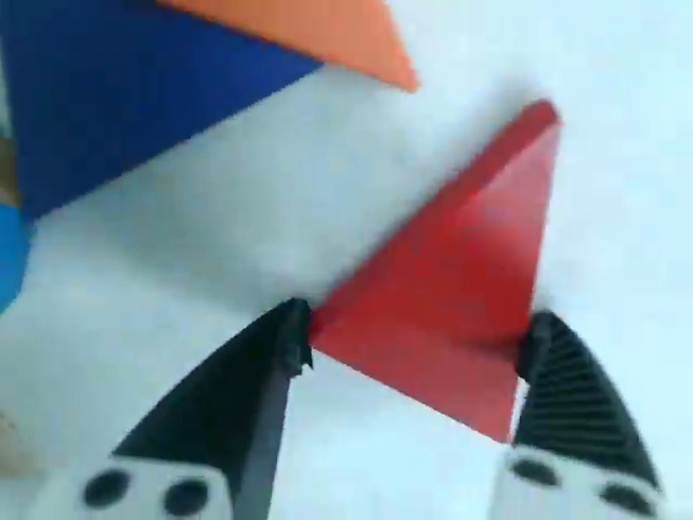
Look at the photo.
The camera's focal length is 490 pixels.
Question: Who's farther from the camera here, the spot at pixel <499, 220> or the spot at pixel <136, 256>? Use a full sentence.
Answer: Comparing the spot at pixel <499, 220> with the spot at pixel <136, 256>, the object at greater depth is the spot at pixel <136, 256>.

Question: Which is nearer in depth, the spot at pixel <29, 391> or the spot at pixel <410, 132>? Use a full sentence.
Answer: Between the spot at pixel <29, 391> and the spot at pixel <410, 132>, the one closer to the camera is the spot at pixel <410, 132>.

Question: Tell me the distance from the camera to the spot at pixel <276, 182>. Answer in inches. Use a full sentence.
Answer: The distance between the lens and the spot at pixel <276, 182> is 4.6 in.

Question: Need depth of the spot at pixel <536, 303> from the camera. Answer in inches. Use a full sentence.
Answer: The spot at pixel <536, 303> lies at roughly 5.1 in from the camera.

Question: Not the pixel distance, the real one: how far is the spot at pixel <499, 220> from the spot at pixel <410, 132>? Answer in inches. Use a full sentence.
Answer: The segment joining the spot at pixel <499, 220> and the spot at pixel <410, 132> has a length of 1.1 in.

Question: Is the spot at pixel <358, 386> less than 3 in away from where the picture was taken? Reply YES or NO.
Answer: NO

